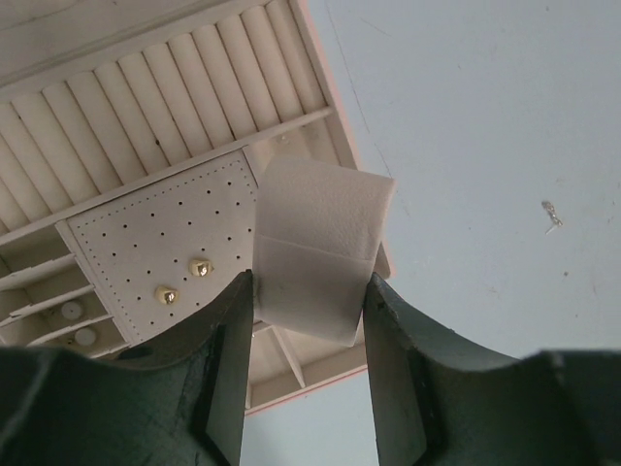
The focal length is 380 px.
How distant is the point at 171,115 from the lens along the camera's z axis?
20.1 centimetres

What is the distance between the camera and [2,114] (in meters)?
0.189

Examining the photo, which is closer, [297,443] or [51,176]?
[51,176]

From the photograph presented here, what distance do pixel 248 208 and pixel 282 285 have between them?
3.09 inches

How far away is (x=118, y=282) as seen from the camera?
0.689ft

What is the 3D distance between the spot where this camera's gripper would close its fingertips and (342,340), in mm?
28

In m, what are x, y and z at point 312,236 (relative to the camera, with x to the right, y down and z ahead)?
(0.000, 0.000, 0.135)

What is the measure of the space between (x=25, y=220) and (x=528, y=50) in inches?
13.76

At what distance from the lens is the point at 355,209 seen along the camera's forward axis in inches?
5.22

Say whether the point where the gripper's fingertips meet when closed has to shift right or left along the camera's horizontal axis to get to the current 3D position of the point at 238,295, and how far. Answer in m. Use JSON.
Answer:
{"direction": "left", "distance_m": 0.022}

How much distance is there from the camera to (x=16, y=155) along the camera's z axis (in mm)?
195

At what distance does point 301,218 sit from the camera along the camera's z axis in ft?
0.442

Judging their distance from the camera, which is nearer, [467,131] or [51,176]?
[51,176]

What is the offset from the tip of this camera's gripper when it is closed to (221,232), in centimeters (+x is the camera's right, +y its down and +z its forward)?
(-5.0, -2.0, 6.3)

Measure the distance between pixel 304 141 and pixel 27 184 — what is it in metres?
0.154

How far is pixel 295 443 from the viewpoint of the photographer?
0.349 m

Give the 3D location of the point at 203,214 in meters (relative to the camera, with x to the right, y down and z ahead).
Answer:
(-0.061, -0.012, 0.209)

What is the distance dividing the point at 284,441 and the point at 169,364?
32.7 centimetres

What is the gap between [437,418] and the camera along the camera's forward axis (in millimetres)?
63

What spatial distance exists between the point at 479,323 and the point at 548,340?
0.077 m

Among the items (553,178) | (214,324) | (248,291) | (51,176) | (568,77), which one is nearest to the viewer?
(214,324)

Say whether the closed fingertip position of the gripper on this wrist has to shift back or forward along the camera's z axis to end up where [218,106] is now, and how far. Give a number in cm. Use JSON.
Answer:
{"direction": "forward", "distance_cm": 5.3}

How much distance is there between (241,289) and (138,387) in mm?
77

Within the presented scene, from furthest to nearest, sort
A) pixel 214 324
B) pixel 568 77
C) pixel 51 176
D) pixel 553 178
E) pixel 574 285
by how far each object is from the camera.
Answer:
1. pixel 574 285
2. pixel 553 178
3. pixel 568 77
4. pixel 51 176
5. pixel 214 324

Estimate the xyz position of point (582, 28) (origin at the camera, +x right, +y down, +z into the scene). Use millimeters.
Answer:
(200, -154, 280)

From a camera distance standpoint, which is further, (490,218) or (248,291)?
(490,218)

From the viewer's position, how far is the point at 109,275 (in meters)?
0.208
